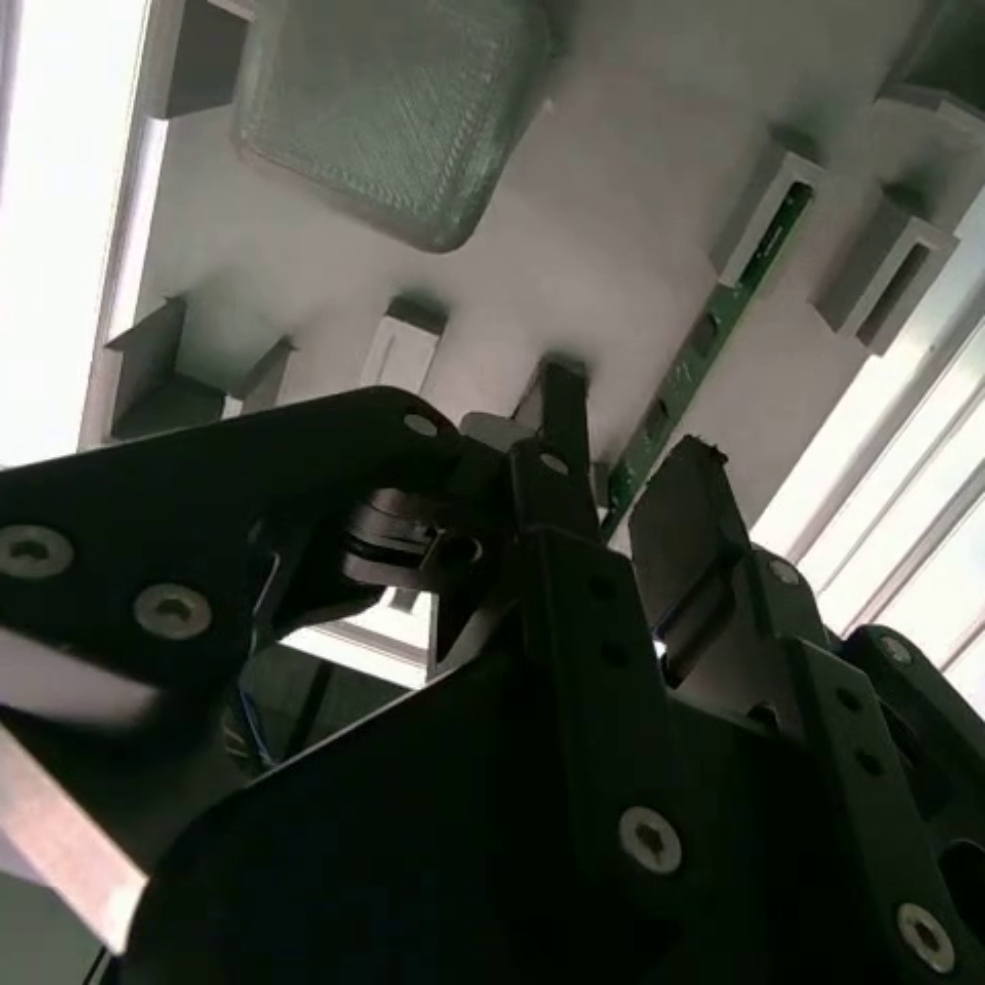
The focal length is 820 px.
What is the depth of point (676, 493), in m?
0.15
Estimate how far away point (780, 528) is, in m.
0.28
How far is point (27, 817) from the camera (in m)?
0.06
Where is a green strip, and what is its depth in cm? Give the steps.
Location: (729, 302)
Edges: (609, 504), (799, 182)
Apparent span = √((799 − 609)² + (504 − 182)²) = 374 px
Real span ≈ 10.8 cm
Depth = focal length × real span ÷ apparent span = 820 × 10.8 ÷ 374 = 23.7 cm
